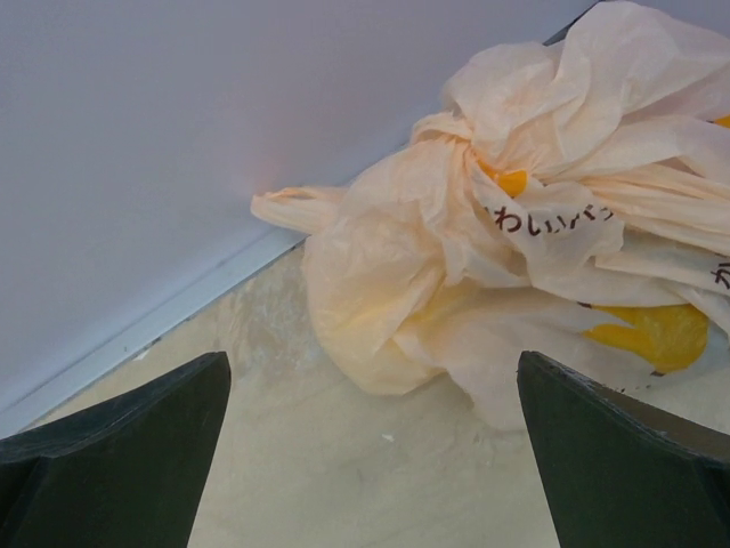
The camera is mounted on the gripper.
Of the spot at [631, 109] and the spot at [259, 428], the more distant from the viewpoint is the spot at [259, 428].
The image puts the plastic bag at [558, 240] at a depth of 19.0 centimeters.
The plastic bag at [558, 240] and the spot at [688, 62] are 8.2 centimeters apart.
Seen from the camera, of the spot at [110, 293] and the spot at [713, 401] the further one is the spot at [110, 293].
